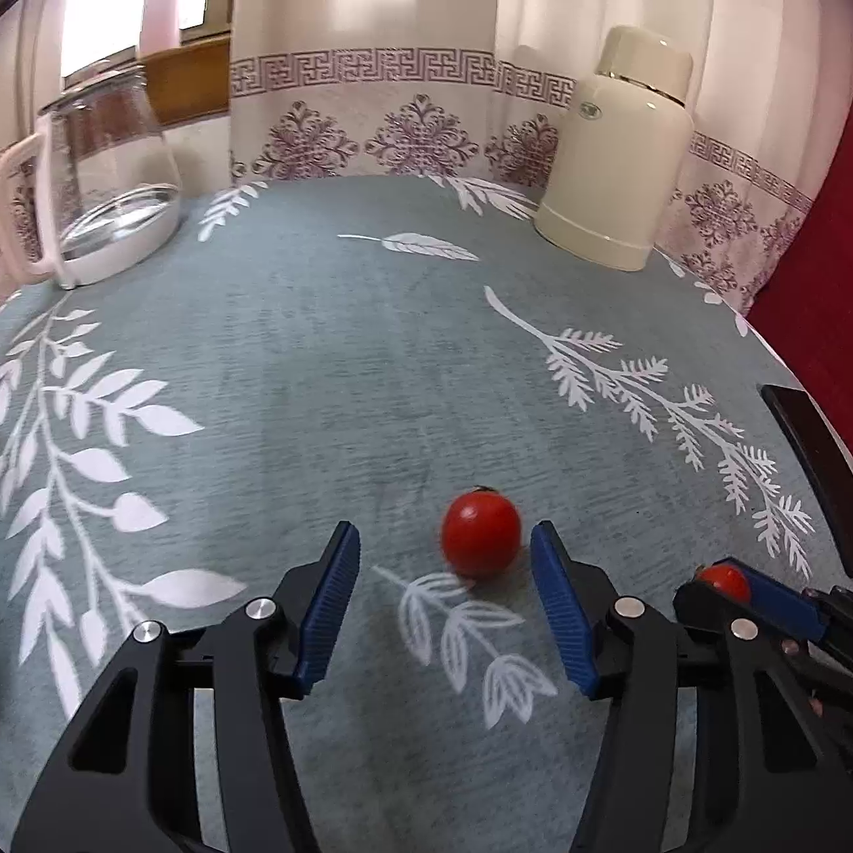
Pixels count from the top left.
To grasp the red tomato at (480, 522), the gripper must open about 2.8 cm.
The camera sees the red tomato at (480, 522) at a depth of 12.8 cm.
